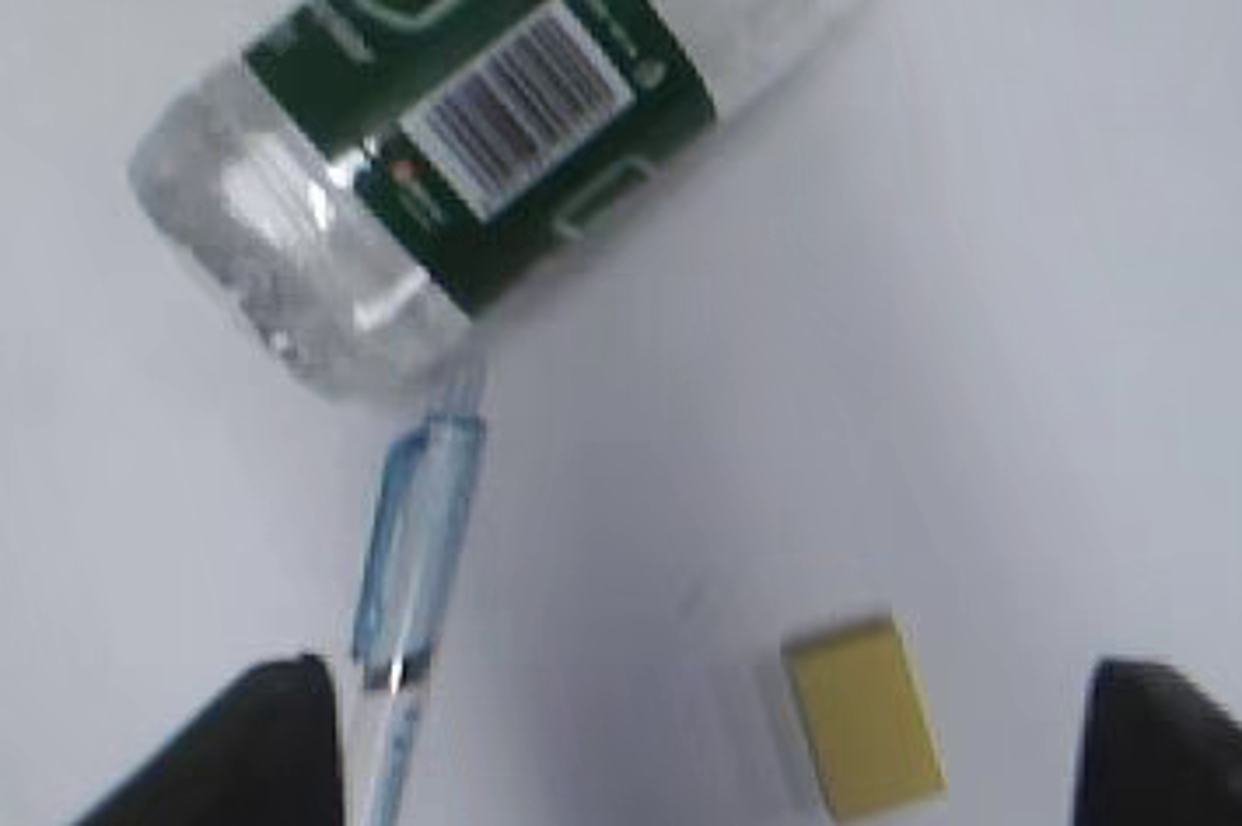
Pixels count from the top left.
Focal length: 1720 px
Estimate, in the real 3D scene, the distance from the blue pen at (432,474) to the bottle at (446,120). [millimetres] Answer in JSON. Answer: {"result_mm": 82}
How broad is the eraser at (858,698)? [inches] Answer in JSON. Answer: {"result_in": 0.8}
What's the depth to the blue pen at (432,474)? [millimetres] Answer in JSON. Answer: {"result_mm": 313}
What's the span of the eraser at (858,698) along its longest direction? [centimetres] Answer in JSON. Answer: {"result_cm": 3.4}
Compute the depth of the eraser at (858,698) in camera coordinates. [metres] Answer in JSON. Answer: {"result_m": 0.315}
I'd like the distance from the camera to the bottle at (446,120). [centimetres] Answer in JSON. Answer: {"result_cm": 25.5}
